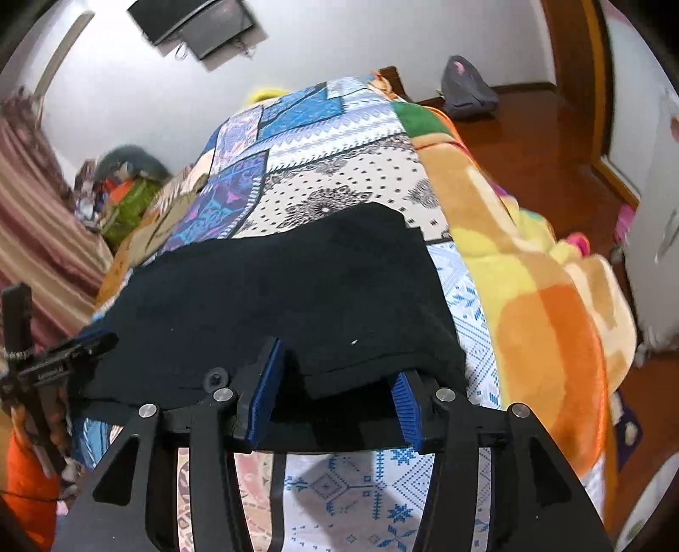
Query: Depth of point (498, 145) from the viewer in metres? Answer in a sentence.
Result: Its depth is about 1.001 m.
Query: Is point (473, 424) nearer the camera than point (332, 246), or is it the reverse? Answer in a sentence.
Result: Point (473, 424) is nearer.
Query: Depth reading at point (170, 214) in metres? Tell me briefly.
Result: 0.559 m.
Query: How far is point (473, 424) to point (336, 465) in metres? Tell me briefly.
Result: About 0.094 m apart.
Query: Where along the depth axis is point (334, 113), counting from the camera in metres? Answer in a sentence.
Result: It's roughly 0.414 m from the lens.
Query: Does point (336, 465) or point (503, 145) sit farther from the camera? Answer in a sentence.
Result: I'd go with point (503, 145).
